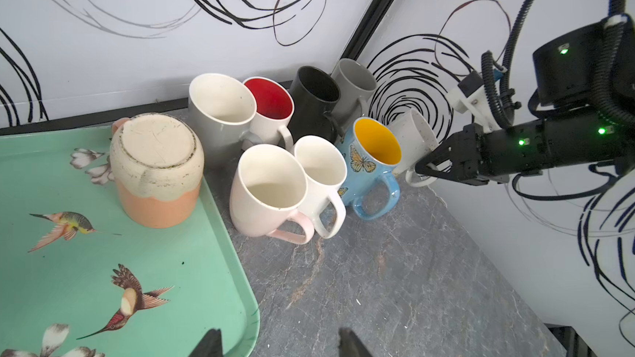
[request] Is the tray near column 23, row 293 less than 100 millimetres away from the gripper tips or not? Yes or no?
[reply] No.
[request] Is the orange mug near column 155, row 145 less than 100 millimetres away from the gripper tips or not? Yes or no?
[reply] No.
